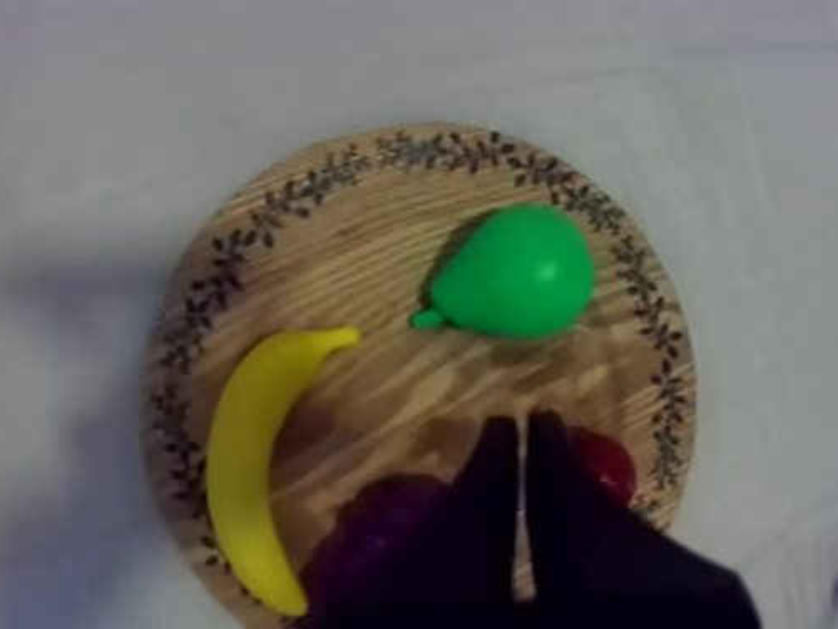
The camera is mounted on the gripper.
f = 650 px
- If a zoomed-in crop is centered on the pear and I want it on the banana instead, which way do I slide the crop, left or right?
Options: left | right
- left
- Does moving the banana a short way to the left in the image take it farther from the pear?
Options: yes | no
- yes
